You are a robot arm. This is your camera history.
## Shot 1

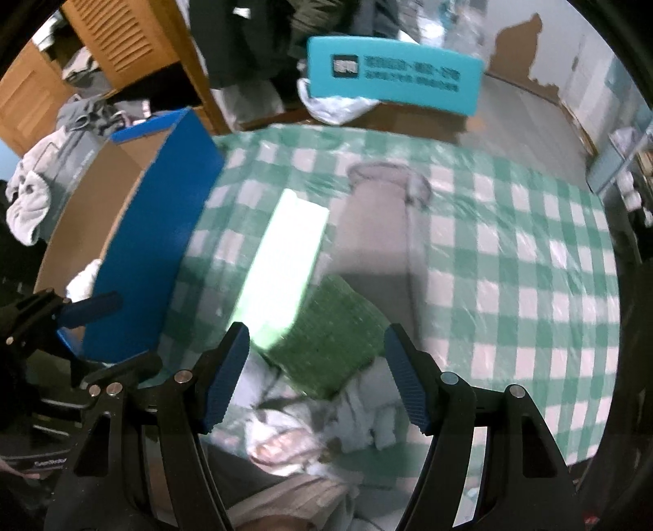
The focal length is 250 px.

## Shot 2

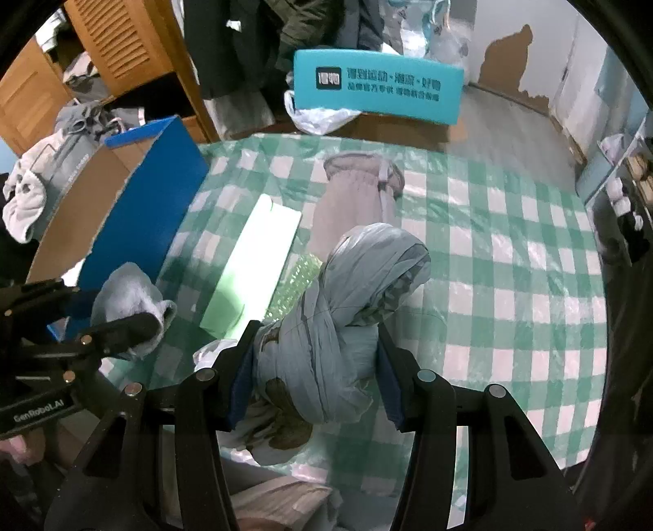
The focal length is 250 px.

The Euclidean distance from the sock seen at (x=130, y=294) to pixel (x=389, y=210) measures 23.2 cm.
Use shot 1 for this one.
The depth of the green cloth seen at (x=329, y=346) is 19.9 cm.
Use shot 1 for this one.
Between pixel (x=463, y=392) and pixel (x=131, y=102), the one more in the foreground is pixel (x=463, y=392).
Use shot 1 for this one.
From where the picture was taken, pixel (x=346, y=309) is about 19.9 cm away.
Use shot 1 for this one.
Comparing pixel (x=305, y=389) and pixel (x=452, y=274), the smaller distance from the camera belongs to pixel (x=305, y=389).
